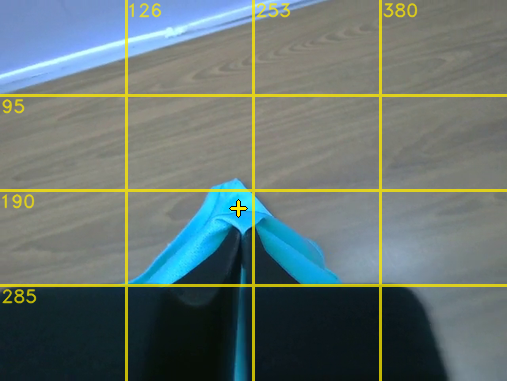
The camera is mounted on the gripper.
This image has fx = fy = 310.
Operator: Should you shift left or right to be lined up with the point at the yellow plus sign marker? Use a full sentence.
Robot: For alignment with the point at the yellow plus sign marker, the direction of travel is left.
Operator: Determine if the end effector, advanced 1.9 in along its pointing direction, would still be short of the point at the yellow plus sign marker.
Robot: Yes
